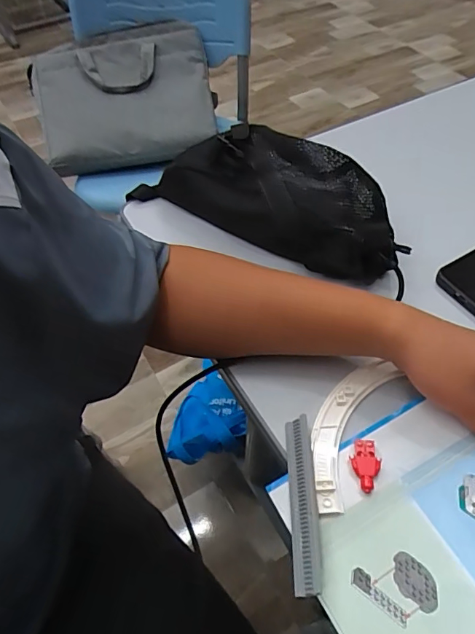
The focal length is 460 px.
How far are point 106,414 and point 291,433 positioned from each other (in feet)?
2.536

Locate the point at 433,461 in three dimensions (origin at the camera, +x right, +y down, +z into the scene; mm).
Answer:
(156, 115, 362)

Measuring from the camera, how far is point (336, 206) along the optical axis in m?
0.446

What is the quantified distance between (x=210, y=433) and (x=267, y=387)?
428 mm

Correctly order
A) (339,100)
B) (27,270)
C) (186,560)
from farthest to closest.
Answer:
(339,100)
(186,560)
(27,270)

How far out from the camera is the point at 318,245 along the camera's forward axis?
0.450 meters

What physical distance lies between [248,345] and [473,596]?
24.2cm

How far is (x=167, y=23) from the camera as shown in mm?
1003

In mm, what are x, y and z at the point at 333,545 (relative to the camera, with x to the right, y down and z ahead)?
(69, 165, 329)

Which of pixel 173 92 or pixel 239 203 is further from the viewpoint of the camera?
pixel 173 92

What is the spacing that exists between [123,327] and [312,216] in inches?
8.67

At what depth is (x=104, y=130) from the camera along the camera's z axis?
0.976 metres

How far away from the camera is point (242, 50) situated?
3.291 feet

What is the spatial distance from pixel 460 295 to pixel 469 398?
0.157 m

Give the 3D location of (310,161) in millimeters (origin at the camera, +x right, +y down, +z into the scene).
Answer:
(77, -164, 480)

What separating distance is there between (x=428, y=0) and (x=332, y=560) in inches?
108.31

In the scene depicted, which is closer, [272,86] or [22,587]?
[22,587]

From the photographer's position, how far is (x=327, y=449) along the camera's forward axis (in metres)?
0.368

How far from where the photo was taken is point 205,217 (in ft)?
1.740

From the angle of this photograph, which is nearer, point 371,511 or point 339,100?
point 371,511

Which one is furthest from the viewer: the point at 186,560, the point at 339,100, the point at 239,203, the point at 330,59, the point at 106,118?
the point at 330,59

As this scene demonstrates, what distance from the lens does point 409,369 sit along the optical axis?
1.167 feet

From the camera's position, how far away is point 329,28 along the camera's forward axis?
6.971 feet
